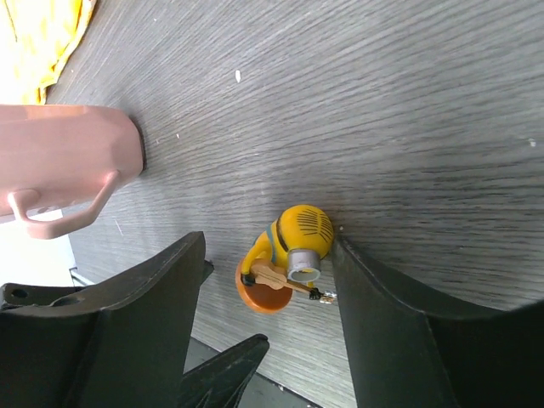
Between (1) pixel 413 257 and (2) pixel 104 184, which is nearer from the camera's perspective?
(1) pixel 413 257

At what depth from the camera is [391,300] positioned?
7.6 cm

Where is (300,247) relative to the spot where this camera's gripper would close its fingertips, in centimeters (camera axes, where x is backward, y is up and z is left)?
(1.9, 0.1, -1.3)

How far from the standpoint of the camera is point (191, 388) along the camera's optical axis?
0.158 m

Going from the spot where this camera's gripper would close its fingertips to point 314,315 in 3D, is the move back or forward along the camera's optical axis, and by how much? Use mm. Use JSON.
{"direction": "forward", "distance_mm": 24}

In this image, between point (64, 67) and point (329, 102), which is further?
point (64, 67)

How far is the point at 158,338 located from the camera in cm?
8.9

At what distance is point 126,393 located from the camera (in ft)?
0.246

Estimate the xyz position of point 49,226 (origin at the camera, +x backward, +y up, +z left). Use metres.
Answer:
(-0.206, -0.014, 0.140)

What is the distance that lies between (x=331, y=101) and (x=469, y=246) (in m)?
0.075

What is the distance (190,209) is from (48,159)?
0.329 ft

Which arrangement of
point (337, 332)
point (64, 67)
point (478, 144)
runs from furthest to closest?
point (64, 67) > point (337, 332) > point (478, 144)

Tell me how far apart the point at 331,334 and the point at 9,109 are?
24.8cm

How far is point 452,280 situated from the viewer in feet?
0.383

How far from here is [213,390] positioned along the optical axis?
0.169 metres

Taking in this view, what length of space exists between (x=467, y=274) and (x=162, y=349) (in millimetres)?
101

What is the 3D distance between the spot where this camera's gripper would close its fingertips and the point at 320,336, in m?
0.064

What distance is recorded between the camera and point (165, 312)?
3.69 inches

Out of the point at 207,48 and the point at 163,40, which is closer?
the point at 207,48

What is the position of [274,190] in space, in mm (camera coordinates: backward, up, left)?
(-174, 7, -1)

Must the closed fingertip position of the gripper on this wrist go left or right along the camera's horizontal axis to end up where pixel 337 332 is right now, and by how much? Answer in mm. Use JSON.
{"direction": "right", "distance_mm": 34}

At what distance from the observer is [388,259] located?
134mm

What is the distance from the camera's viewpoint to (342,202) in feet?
0.473

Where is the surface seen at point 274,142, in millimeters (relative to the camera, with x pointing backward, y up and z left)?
(-166, 30, -1)

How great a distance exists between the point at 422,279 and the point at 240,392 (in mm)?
123

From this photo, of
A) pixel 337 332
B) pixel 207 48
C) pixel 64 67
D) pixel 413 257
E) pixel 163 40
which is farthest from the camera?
pixel 64 67

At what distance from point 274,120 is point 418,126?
7.1 cm
